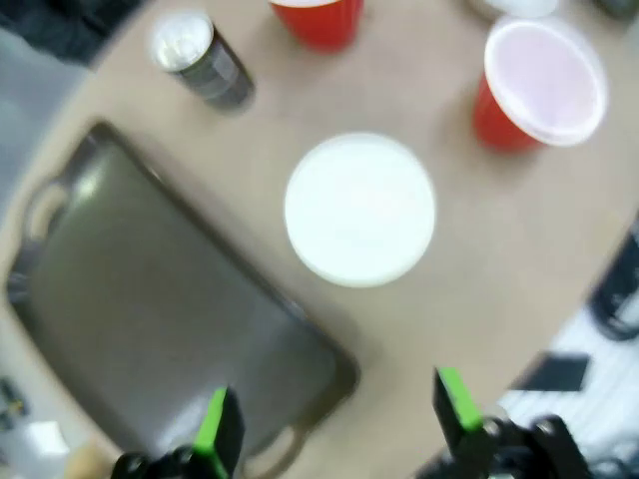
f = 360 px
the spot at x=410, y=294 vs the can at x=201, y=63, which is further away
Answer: spot at x=410, y=294
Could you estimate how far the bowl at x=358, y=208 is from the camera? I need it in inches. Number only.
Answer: 10.2
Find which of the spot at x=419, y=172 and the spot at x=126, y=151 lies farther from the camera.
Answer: spot at x=126, y=151
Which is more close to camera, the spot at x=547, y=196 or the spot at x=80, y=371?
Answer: spot at x=547, y=196
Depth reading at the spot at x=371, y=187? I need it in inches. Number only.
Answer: 9.9
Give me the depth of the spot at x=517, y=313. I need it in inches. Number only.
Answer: 11.2
